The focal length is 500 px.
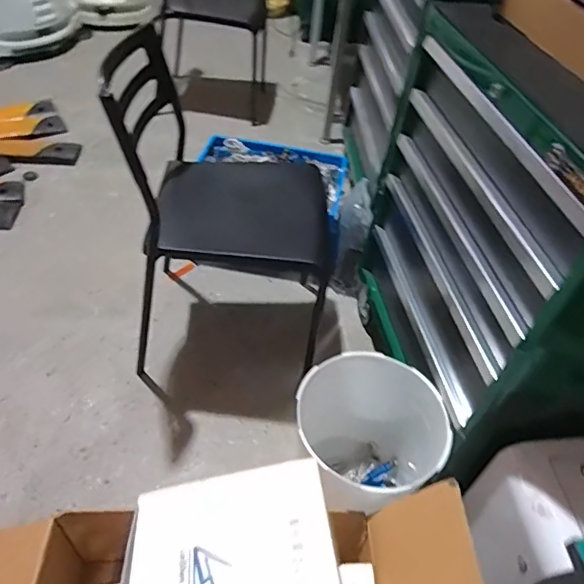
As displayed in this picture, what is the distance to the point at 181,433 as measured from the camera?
126.6 cm

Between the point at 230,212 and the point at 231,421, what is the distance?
21.92 inches

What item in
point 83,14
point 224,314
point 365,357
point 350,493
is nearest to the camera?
point 350,493

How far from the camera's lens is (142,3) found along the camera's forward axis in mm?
2496

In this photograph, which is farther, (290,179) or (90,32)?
(90,32)

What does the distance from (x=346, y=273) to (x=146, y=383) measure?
0.68 metres

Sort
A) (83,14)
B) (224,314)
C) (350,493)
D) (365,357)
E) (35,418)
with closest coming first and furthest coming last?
(350,493) < (365,357) < (35,418) < (224,314) < (83,14)

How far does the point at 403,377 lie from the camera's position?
3.572ft

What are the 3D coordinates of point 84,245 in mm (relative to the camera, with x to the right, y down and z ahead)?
(-700, -156, 1692)

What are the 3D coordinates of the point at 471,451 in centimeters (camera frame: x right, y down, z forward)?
(35.0, 31.0, 97.6)

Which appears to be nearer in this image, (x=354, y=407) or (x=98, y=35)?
(x=354, y=407)

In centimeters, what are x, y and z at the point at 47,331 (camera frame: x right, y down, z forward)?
(-70.5, 11.4, 144.6)

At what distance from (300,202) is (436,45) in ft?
1.82

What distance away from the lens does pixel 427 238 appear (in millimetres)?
1086

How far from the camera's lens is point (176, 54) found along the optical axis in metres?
2.23

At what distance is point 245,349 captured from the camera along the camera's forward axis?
1422mm

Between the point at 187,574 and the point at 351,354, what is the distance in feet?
2.08

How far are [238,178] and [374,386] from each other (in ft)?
2.13

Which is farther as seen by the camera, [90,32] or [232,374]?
[90,32]

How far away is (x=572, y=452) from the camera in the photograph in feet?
2.82

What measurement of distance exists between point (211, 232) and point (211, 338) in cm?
31.0

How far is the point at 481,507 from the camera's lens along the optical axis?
0.94m

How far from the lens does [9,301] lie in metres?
1.55
